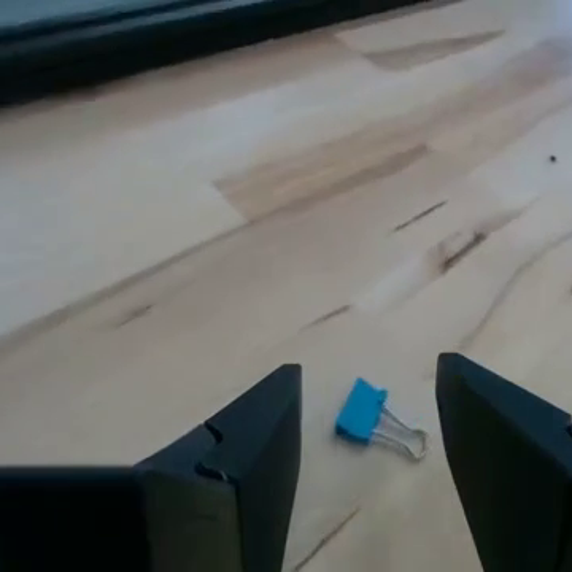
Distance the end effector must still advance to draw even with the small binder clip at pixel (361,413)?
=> 0.8 inches
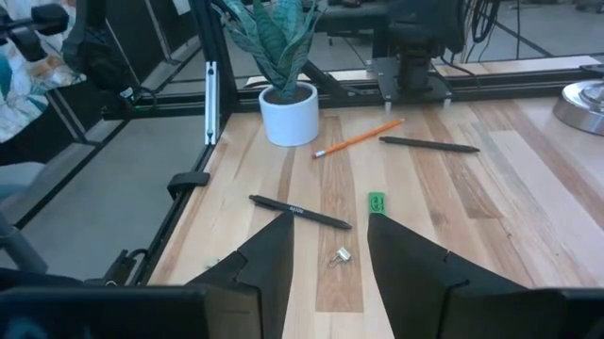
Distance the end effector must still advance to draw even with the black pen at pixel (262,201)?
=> 10.6 inches
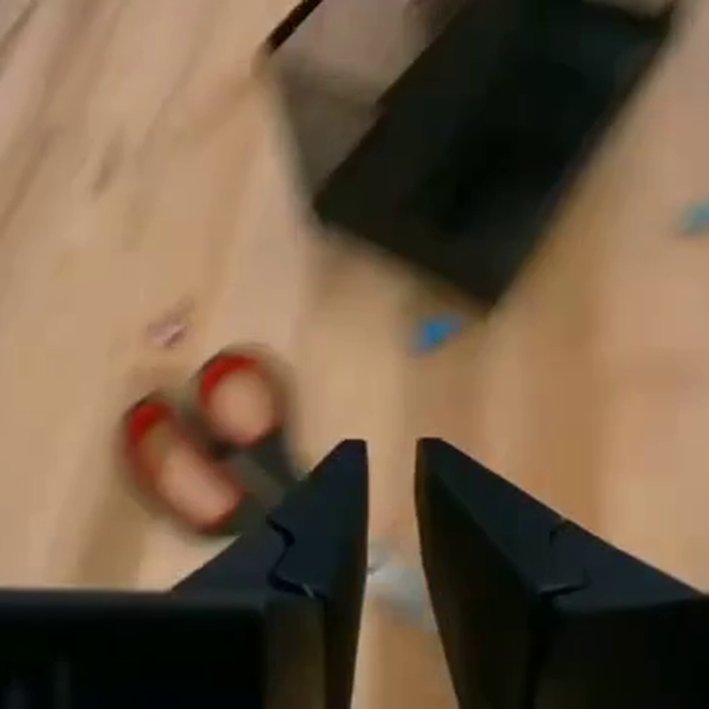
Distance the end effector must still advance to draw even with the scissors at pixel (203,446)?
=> 5.6 inches
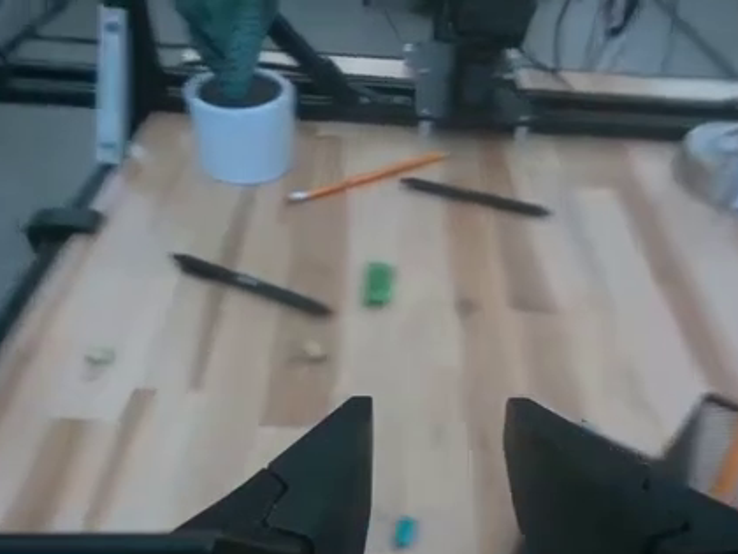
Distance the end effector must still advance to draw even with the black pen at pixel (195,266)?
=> 13.6 inches
